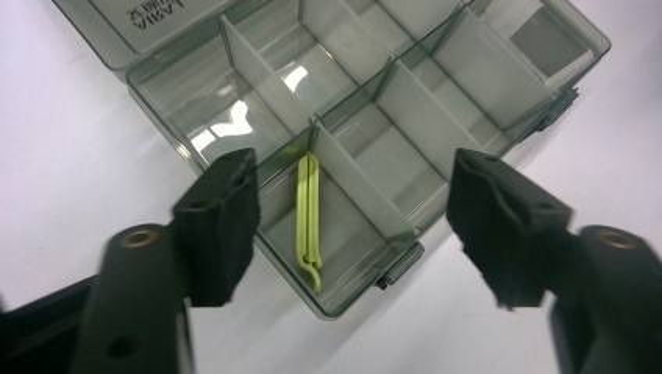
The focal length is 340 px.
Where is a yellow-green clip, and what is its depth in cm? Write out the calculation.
Location: (309, 217)
Opposite edges: (305, 155), (309, 275)
Size in pixels = sqrt((309 - 305)^2 + (275 - 155)^2) = 120 px
True size: about 5.7 cm
Distance = focal length * true size / size in pixels = 340 * 5.7 / 120 = 16.1 cm
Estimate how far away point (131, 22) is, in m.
0.165
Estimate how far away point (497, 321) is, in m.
0.174
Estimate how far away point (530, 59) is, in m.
0.205
